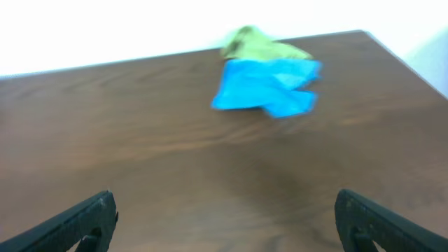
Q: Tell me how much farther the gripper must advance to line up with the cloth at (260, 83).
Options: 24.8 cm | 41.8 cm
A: 41.8 cm
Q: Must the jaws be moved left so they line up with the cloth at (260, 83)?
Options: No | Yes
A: No
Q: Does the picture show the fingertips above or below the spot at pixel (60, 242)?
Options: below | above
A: above
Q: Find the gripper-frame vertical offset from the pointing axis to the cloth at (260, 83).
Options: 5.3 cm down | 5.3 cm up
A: 5.3 cm down
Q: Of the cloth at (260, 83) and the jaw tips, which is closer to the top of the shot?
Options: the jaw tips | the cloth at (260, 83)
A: the cloth at (260, 83)
